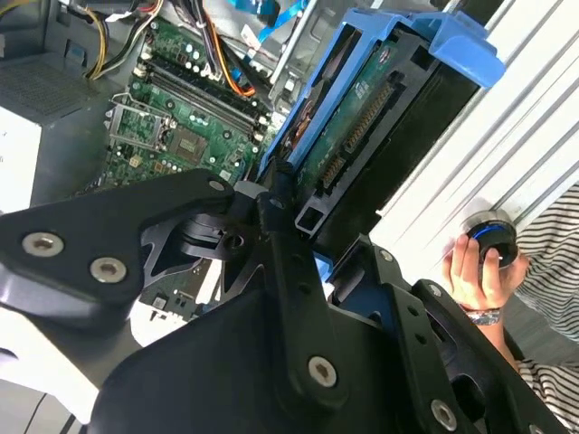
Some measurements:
[INFO] pixel (92, 352) depth (from camera) (cm): 6
[INFO] distance from camera to pixel (328, 113) (cm): 14
[INFO] pixel (404, 41) ↔ pixel (92, 352) distance (cm): 12
[INFO] range to pixel (146, 147) (cm): 46
